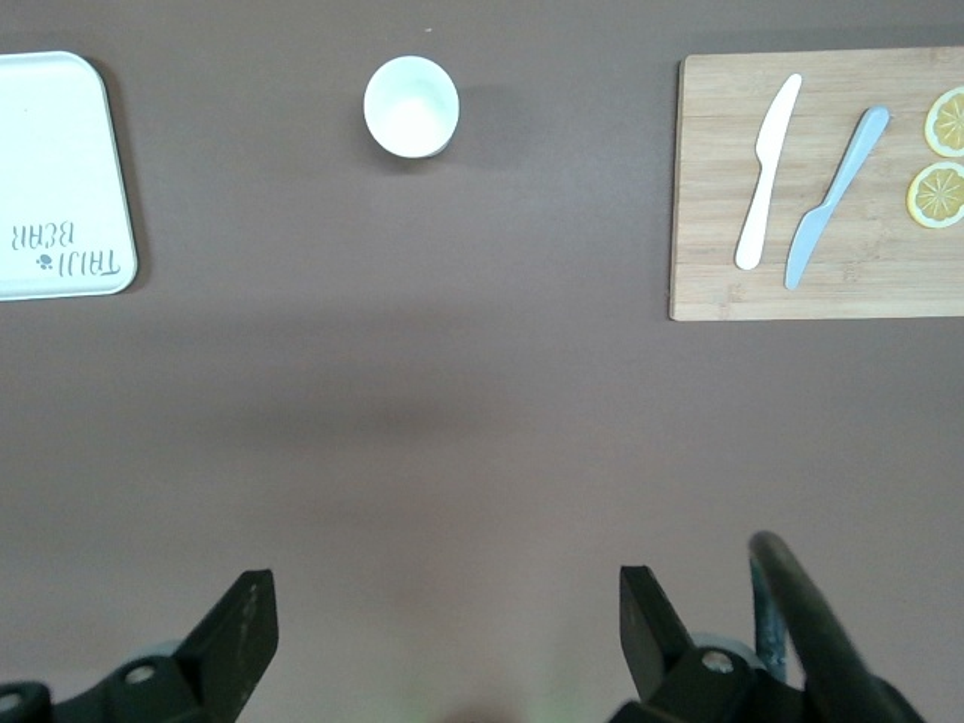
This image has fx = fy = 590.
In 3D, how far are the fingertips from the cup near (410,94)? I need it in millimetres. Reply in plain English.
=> The distance separating the cup near (410,94) from the fingertips is 436 millimetres.
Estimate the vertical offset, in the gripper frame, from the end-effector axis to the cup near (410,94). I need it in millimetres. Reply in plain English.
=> For the arm to point straight at the cup near (410,94), its up/down shift in the end effector's frame is 247 millimetres up.
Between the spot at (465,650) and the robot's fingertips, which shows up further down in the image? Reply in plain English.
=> In the image, the spot at (465,650) appears further down.
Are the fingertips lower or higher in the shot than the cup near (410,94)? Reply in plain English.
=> In the shot, the fingertips appear lower than the cup near (410,94).
